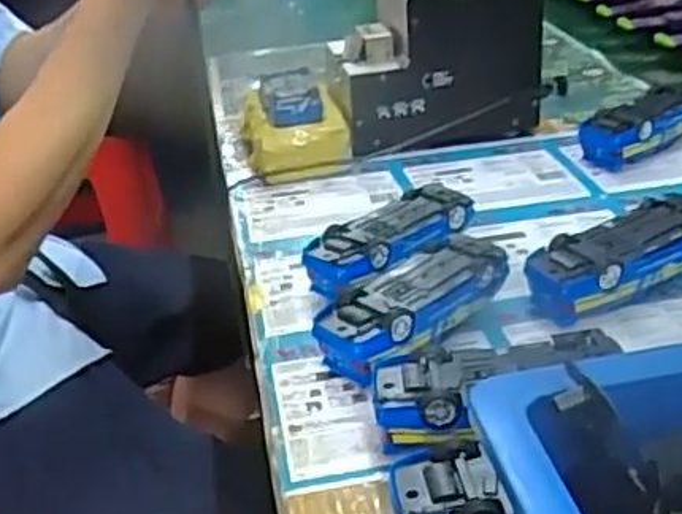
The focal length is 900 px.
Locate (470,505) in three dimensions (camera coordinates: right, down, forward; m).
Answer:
(0.055, 0.105, 0.379)

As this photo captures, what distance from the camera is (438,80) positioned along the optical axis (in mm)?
825

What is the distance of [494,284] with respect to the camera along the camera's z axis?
0.56 meters

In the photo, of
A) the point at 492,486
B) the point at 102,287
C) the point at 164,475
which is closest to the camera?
the point at 492,486

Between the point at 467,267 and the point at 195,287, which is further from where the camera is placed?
the point at 195,287

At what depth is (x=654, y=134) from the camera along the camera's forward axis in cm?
77.8

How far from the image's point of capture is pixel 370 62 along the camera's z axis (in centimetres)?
84.2

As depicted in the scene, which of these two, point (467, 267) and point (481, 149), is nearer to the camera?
point (467, 267)

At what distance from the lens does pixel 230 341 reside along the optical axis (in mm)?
1108

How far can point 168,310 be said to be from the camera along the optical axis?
110.5 centimetres

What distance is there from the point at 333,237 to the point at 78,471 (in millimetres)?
336

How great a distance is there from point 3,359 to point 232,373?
0.41 meters

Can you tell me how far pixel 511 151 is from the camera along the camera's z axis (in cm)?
84.3

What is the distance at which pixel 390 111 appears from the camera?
830 millimetres

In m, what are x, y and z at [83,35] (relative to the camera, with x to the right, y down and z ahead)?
(-0.188, -0.161, 0.659)

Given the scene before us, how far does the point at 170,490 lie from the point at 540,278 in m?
0.38

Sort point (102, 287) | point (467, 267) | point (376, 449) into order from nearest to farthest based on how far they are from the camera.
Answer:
point (376, 449) → point (467, 267) → point (102, 287)

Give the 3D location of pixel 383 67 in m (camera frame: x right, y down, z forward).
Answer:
(0.038, -0.173, 0.830)

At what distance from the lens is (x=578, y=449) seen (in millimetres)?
330

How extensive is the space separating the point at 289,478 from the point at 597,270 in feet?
0.74

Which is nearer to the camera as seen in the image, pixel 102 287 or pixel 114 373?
pixel 114 373

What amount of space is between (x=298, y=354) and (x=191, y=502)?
263 millimetres

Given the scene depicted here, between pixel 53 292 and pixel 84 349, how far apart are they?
0.460ft
